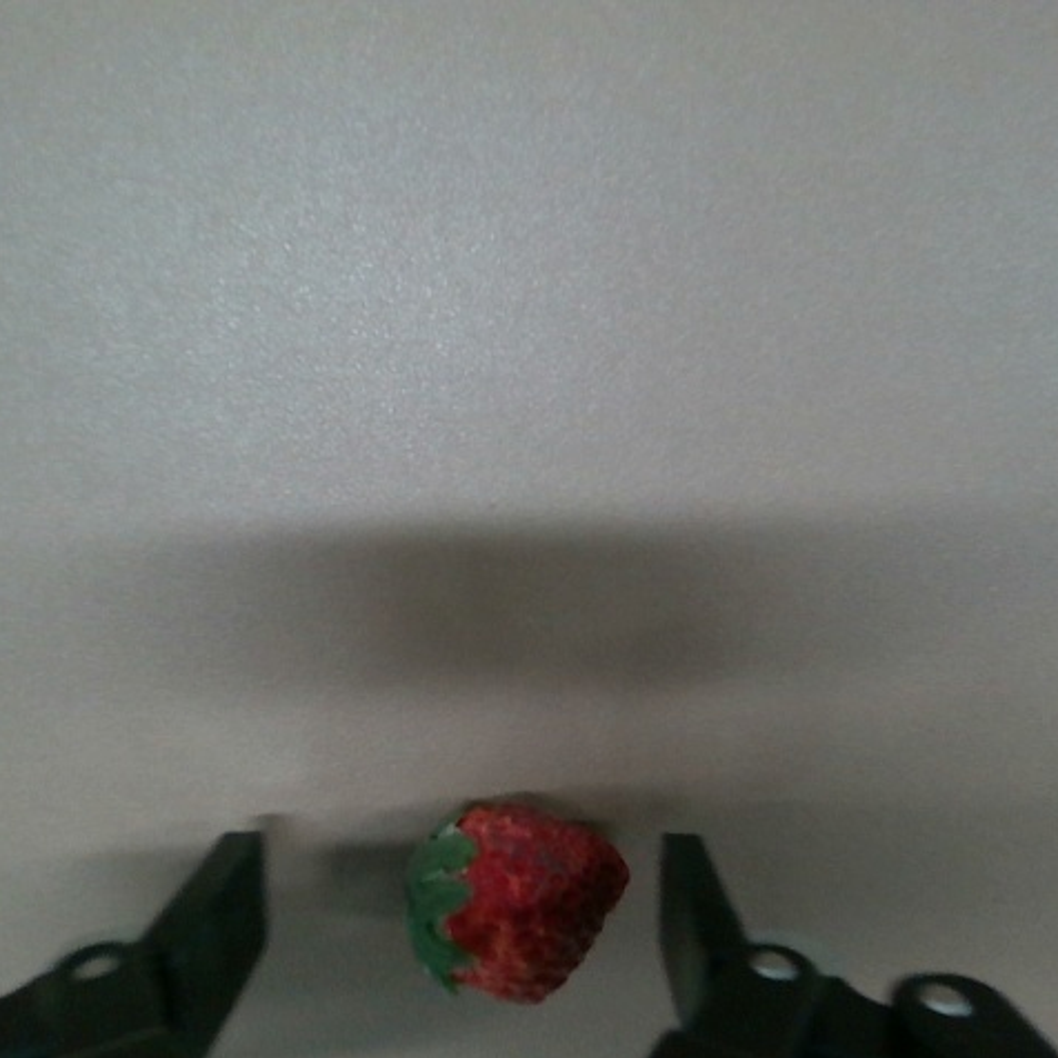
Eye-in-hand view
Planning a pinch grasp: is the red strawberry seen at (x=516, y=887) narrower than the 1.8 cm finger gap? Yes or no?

no

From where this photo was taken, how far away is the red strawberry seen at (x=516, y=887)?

Approximately 0.140 m.

